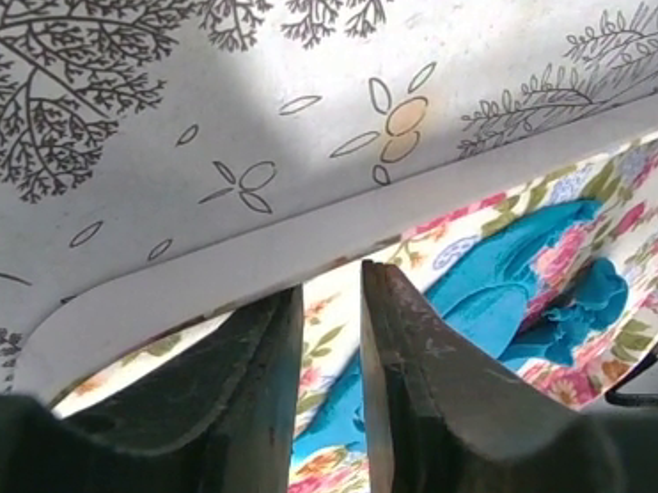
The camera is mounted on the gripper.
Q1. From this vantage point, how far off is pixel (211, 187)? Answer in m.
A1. 0.122

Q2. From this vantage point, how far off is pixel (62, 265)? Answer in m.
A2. 0.116

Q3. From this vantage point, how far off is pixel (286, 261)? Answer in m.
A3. 0.139

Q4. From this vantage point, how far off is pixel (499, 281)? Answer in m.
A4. 0.213

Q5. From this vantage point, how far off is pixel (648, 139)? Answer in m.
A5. 0.195

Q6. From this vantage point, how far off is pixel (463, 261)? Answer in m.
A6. 0.193

